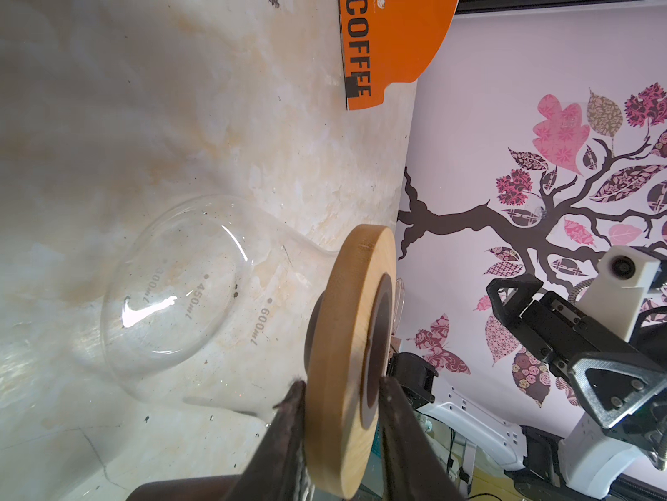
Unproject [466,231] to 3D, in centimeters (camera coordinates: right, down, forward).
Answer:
(36.4, -4.9, 74.9)

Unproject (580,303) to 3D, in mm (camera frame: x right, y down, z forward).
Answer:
(278, 55, 307)

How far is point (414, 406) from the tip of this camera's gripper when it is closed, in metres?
0.487

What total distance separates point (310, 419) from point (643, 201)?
0.869 metres

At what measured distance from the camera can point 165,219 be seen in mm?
156

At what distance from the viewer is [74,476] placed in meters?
0.143

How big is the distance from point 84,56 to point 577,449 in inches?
26.46

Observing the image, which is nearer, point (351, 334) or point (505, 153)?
point (351, 334)

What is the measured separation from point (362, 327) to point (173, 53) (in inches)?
6.16

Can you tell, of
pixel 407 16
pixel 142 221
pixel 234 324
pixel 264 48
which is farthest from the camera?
pixel 407 16

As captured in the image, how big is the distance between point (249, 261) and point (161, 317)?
0.074 m

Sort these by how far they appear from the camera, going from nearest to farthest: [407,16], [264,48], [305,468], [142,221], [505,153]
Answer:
[305,468] → [142,221] → [264,48] → [407,16] → [505,153]

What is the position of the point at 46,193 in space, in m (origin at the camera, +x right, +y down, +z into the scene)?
(-0.111, -0.021, 0.110)

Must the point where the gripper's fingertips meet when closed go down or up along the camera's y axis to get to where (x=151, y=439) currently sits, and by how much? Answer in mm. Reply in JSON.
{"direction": "down", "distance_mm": 60}

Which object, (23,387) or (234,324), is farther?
(234,324)

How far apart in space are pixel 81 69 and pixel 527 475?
70.0 cm

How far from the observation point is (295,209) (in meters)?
0.276

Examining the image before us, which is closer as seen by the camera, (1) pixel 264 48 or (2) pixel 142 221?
(2) pixel 142 221

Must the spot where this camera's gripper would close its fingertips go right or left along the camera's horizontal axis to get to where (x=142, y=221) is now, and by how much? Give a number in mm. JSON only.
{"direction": "left", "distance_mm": 100}

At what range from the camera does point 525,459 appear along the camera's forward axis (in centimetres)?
48.3

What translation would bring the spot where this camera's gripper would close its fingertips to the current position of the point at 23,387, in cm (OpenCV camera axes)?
(-12.6, 0.4, 2.1)

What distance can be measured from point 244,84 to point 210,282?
0.128 m

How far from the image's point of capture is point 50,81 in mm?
104

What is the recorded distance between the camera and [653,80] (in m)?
0.549

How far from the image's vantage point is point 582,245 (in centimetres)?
64.6

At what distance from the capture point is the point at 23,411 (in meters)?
0.120

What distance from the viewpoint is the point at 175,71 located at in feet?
0.472
